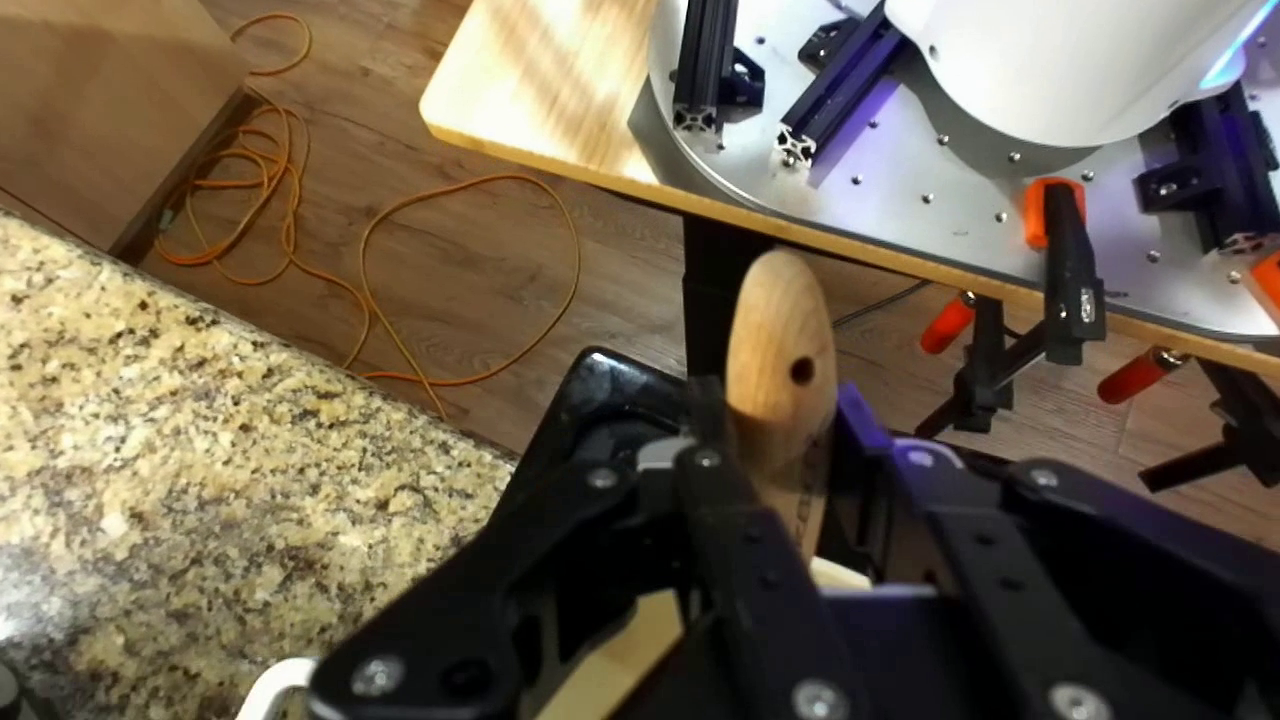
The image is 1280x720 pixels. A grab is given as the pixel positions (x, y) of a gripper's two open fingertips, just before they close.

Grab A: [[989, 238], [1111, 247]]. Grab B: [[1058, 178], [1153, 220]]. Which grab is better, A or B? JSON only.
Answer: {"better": "A", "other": "finger_hits_object"}

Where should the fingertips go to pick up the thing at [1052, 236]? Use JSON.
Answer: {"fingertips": [[998, 270], [1120, 287]]}

